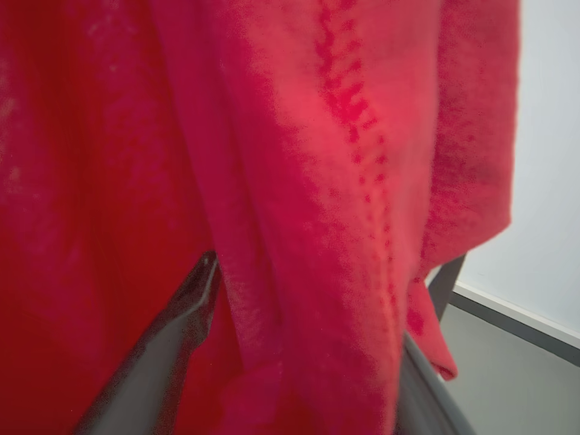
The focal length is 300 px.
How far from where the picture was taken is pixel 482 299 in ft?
2.09

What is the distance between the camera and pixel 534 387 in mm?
485

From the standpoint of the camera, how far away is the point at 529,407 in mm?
459

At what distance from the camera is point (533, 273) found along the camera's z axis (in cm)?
55.3

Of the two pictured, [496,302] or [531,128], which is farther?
[496,302]

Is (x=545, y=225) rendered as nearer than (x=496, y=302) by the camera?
Yes

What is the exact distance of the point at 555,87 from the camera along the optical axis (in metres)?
0.43

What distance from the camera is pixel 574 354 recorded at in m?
0.53

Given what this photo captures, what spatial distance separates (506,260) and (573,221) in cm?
13.6

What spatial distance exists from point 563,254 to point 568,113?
0.24m

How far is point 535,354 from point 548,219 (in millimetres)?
265

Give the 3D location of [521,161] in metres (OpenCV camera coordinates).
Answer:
(0.390, -0.095, 0.500)

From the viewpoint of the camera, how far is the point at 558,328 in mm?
549

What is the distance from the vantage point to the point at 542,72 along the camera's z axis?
1.437 ft

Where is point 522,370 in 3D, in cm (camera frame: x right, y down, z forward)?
(43.2, 28.2, 51.5)

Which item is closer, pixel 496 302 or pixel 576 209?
pixel 576 209

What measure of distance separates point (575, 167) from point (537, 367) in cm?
36.3

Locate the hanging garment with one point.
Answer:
[270,182]
